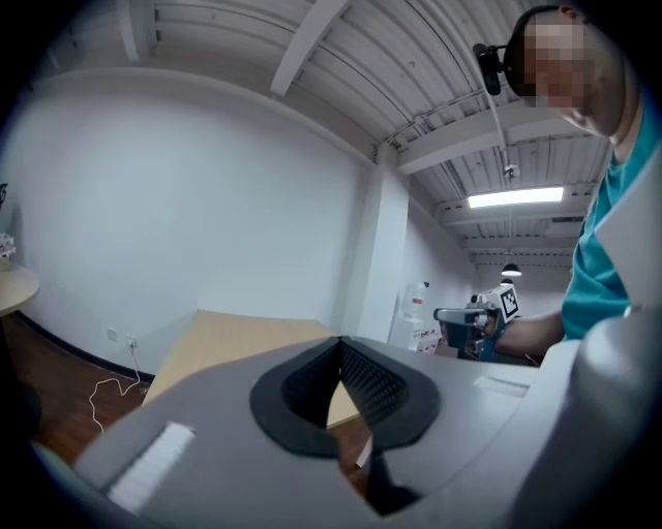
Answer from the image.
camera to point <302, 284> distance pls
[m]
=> 1.33 m
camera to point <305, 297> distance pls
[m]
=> 1.35 m
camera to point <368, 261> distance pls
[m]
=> 1.48 m
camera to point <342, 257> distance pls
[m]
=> 1.55 m
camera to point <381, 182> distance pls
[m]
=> 1.54 m
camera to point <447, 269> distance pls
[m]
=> 3.22 m
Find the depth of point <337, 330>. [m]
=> 1.56 m
